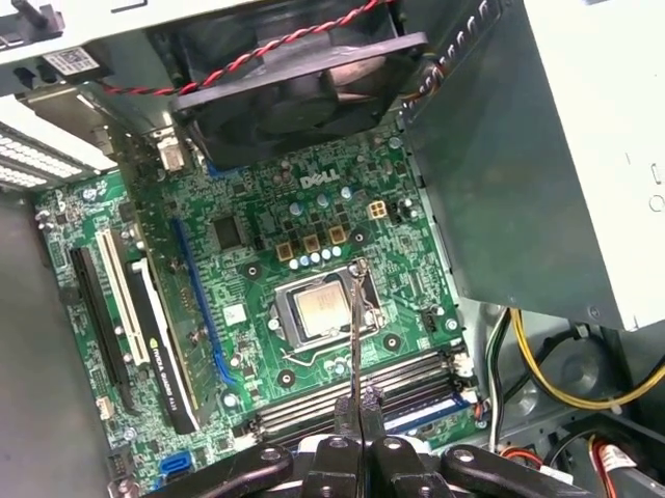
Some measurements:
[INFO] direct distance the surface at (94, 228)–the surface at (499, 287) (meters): 0.255
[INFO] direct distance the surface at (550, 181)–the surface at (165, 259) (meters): 0.189
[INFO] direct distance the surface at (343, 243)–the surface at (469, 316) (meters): 0.109
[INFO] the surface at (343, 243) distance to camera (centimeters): 28.1
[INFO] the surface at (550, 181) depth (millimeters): 163
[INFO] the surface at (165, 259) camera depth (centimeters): 22.0
